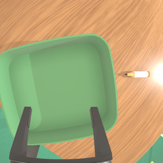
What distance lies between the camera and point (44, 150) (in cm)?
108.6

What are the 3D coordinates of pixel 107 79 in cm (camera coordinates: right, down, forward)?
(5.4, -0.3, 22.0)

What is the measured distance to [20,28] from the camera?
0.652ft

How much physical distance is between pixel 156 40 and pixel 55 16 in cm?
31.6

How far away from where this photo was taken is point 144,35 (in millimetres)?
264

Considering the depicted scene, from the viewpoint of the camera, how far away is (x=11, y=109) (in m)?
0.18

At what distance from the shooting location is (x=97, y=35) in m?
0.18

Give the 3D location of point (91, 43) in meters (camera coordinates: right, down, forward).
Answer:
(0.024, -0.081, 0.222)

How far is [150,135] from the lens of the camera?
0.980ft

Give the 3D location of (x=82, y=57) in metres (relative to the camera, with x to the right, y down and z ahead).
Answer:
(0.002, -0.051, 0.228)

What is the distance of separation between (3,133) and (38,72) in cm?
134.2

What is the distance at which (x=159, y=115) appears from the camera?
0.30 meters

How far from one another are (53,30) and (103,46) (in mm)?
116

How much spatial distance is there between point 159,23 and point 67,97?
405 millimetres

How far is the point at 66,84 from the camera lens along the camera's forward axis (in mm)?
225

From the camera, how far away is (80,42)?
0.701 ft

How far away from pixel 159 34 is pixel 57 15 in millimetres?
333
